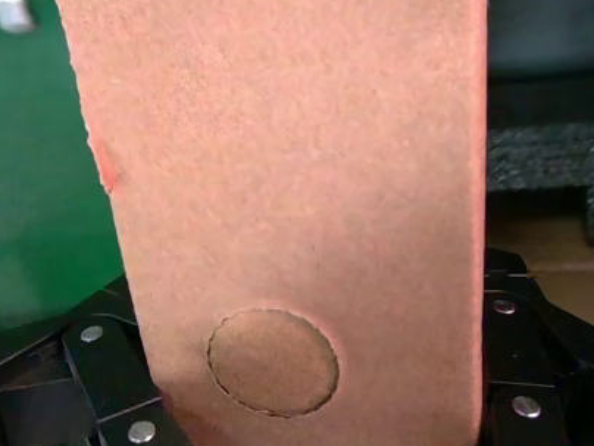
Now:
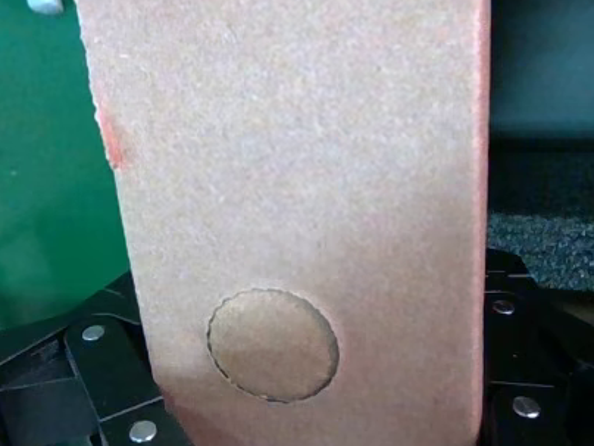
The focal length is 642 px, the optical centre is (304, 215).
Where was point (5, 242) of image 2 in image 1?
out of view
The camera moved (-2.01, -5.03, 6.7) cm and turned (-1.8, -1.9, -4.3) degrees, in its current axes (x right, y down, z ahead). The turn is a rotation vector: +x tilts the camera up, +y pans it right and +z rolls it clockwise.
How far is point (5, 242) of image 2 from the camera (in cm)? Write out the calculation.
Match in image 1: out of view, so can't triangulate
Depth ≈ 115.3 cm
